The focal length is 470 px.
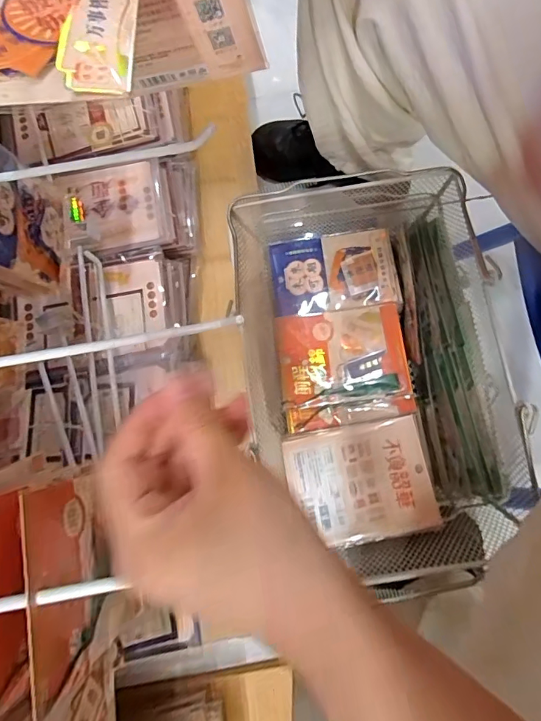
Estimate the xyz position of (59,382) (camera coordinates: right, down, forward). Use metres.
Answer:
(-0.219, 0.010, 0.539)

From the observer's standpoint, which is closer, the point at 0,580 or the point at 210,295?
the point at 0,580

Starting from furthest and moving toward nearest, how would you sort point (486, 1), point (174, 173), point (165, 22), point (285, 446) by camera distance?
point (174, 173), point (285, 446), point (486, 1), point (165, 22)

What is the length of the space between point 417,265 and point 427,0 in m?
0.299

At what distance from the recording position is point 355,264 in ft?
1.753

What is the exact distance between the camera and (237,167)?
627 mm

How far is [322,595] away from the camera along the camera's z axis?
0.668ft

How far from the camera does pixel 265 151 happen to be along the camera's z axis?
0.685m

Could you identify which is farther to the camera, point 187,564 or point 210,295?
point 210,295

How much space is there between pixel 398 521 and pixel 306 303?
236 millimetres

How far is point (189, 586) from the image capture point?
0.679ft

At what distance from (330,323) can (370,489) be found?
6.69 inches

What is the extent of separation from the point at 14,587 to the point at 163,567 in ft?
0.447

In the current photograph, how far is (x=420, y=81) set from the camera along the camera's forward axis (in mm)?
317

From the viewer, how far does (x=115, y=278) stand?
54.1 cm

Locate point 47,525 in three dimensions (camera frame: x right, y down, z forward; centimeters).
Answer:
(-12.7, 8.6, 31.8)

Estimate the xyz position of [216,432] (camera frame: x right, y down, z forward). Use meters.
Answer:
(-0.022, 0.026, 0.220)

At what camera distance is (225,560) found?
20.7 centimetres

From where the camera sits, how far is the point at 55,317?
526 millimetres

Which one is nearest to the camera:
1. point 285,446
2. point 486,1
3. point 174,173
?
point 486,1

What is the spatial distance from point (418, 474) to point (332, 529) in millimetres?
96

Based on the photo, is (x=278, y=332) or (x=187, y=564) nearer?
(x=187, y=564)

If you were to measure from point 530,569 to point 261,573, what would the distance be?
9.42 inches
